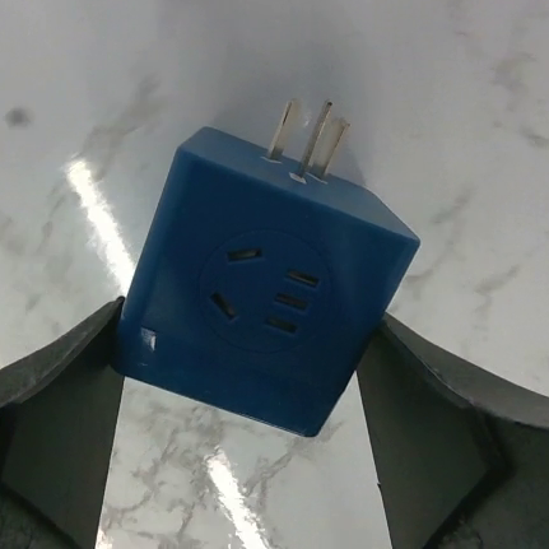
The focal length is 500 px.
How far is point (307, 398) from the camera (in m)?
0.122
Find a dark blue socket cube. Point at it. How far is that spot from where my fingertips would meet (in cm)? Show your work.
Where the fingertips would meet: pixel (240, 314), depth ≈ 14.9 cm
Dark blue socket cube: pixel (269, 274), depth ≈ 11.2 cm
Forward = object depth - fingertip depth = 11.2 - 14.9 = -3.7 cm
Right of the fingertips ≈ 0.7 cm
Down from the fingertips ≈ -1.4 cm
Straight-line distance = sqrt(forward^2 + right^2 + down^2) = sqrt((-3.7)^2 + 0.7^2 + (-1.4)^2) = 4.0 cm
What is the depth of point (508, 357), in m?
0.189
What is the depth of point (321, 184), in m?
0.136
